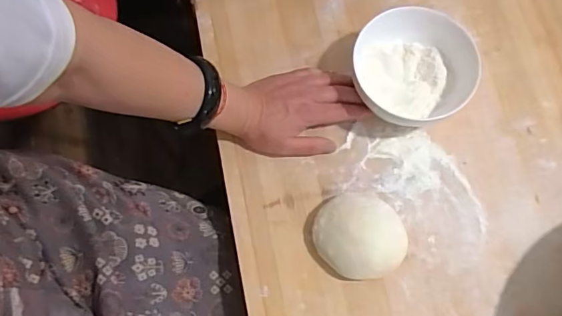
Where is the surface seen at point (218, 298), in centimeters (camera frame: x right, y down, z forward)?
(-6.9, 15.5, 54.6)

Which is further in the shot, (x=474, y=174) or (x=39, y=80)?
(x=474, y=174)

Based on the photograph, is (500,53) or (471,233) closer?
(471,233)

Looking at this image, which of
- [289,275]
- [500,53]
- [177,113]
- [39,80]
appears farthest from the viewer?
[500,53]

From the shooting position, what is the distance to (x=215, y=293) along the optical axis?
54.6cm

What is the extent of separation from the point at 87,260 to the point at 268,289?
0.179m

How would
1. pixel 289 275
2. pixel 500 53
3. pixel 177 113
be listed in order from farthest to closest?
pixel 500 53
pixel 289 275
pixel 177 113

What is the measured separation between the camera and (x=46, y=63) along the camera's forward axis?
0.308 metres

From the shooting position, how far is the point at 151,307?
1.683ft

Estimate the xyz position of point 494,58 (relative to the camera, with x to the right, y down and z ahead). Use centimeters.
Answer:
(25.1, -11.7, 58.3)

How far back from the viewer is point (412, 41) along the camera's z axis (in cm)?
55.8

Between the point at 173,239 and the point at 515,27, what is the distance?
0.466m

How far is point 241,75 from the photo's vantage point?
1.922 feet

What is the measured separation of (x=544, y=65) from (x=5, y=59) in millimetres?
550

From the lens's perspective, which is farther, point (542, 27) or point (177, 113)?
point (542, 27)

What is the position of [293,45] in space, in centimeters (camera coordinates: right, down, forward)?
(1.5, -13.3, 58.7)

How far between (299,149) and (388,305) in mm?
183

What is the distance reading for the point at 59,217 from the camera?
48.7 cm

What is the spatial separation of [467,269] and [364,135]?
0.575 ft

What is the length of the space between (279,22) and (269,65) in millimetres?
59

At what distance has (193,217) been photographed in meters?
0.558

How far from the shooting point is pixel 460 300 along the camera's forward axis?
0.498 metres

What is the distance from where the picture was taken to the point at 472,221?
521 mm
